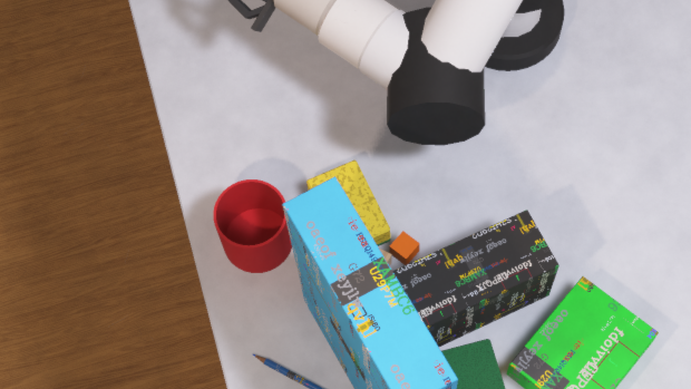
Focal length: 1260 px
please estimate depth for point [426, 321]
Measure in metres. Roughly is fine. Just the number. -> 1.3
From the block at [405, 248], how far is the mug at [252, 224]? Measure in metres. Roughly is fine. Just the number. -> 0.2
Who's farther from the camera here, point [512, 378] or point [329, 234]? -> point [512, 378]
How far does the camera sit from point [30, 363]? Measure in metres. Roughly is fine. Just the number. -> 2.1
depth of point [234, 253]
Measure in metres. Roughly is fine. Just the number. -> 1.4
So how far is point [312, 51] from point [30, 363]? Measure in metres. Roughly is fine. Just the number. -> 0.9
